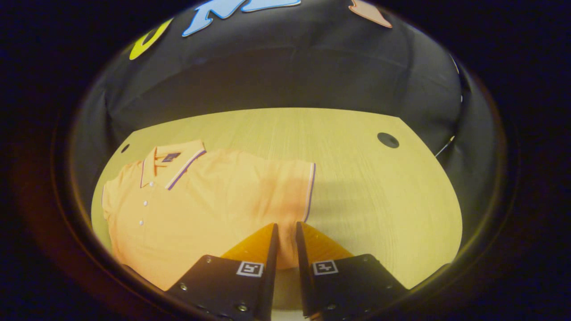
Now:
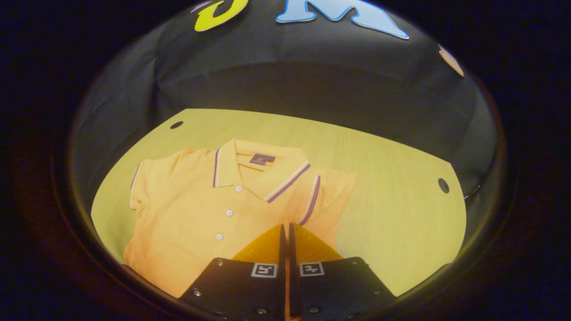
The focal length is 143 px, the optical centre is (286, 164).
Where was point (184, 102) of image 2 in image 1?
[131, 126]
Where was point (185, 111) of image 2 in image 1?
[132, 134]
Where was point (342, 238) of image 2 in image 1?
[219, 215]
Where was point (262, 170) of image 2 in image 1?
[167, 165]
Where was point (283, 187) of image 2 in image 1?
[177, 175]
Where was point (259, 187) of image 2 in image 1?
[163, 179]
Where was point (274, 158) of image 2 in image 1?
[179, 153]
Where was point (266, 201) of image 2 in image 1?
[167, 189]
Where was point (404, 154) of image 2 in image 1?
[322, 118]
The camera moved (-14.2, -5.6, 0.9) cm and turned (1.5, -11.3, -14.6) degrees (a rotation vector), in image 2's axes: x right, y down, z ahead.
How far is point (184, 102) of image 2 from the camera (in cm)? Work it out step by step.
In image 1: (131, 126)
Lens distortion: too large to triangulate
Depth by eye: about 48.7 cm
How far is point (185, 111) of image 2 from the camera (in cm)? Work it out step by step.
In image 1: (132, 134)
Lens distortion: too large to triangulate
Depth by eye: about 51.7 cm
